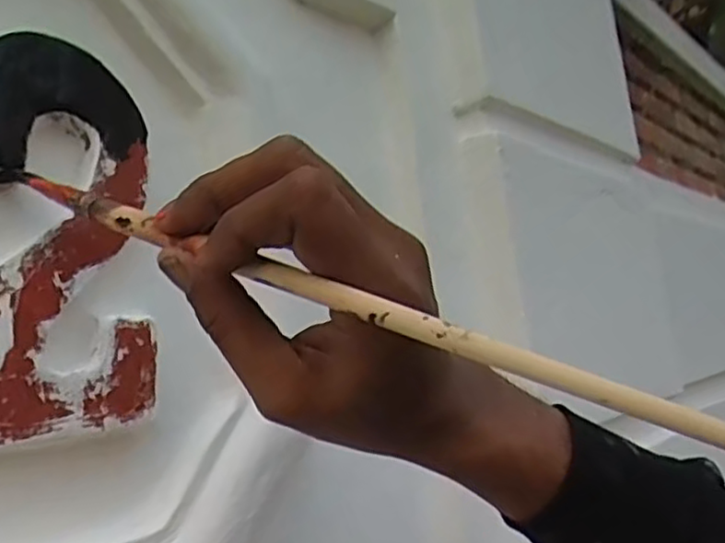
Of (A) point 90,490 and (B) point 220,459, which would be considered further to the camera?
(B) point 220,459

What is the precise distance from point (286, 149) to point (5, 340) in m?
0.167

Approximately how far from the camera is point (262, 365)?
9.67 inches

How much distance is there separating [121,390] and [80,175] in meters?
0.112

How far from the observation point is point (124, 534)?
1.099 feet

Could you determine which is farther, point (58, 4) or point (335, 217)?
point (58, 4)

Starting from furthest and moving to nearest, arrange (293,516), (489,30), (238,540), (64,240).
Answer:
(489,30), (293,516), (238,540), (64,240)

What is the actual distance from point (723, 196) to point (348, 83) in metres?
1.230

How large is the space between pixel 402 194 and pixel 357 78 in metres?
0.097

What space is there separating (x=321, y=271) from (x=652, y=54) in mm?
1267

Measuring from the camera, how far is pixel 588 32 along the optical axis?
893mm

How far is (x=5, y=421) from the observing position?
297 mm

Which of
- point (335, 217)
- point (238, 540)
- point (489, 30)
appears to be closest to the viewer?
point (335, 217)

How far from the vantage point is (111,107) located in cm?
36.4

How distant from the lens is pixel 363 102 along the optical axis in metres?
0.540

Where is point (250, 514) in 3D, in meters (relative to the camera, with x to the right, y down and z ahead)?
(-0.061, 0.132, 0.371)

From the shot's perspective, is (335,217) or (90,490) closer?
(335,217)

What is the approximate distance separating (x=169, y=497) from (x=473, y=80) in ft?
1.381

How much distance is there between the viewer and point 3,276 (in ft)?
1.006

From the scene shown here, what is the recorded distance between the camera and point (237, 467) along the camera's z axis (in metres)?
0.378

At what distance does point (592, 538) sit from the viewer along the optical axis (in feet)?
0.935

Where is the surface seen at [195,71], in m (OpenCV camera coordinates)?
(-0.099, -0.119, 0.407)

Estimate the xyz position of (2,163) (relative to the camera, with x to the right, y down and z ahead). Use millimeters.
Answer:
(-167, -50, 314)
